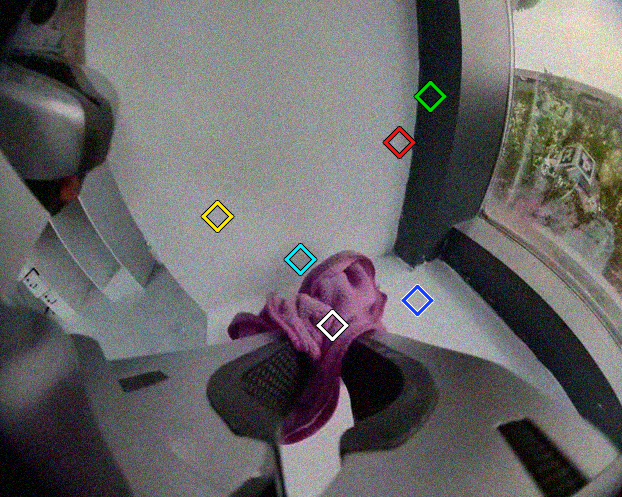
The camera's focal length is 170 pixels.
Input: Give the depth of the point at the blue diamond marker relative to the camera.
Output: The point at the blue diamond marker sits about 15.8cm away.
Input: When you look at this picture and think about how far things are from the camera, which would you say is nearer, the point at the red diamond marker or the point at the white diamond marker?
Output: The point at the white diamond marker, it seems.
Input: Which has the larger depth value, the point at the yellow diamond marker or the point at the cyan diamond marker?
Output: The point at the cyan diamond marker is deeper.
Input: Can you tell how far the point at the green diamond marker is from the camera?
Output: 8.9cm from the camera.
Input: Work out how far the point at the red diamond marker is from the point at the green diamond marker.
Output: Roughly 5.0cm in a straight line.
